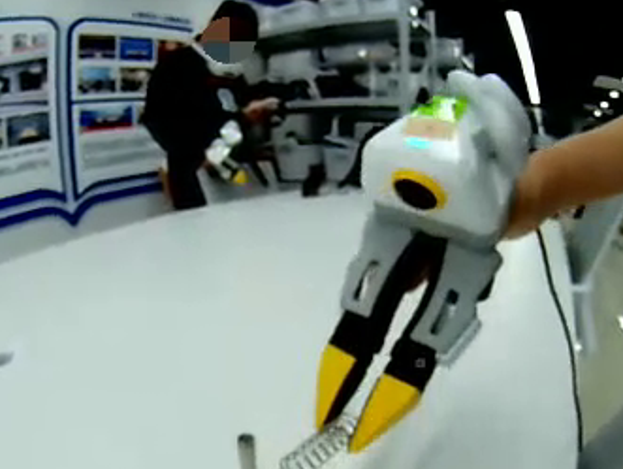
Of the two, point 14,91 and point 127,249, the one nearest the camera is point 127,249.
The photo places point 354,439 at a depth of 18.6 cm.
Looking through the camera, point 98,8 is about 192.7 cm away.
From the lens, point 12,234 is about 171.2 cm away.
Point 98,8 lies at a distance from point 127,249 of about 199.7 cm.
The distance from the camera to point 46,279 is 68.0 cm.
Seen from the camera, point 430,432 lies at a depth of 30.1 cm.
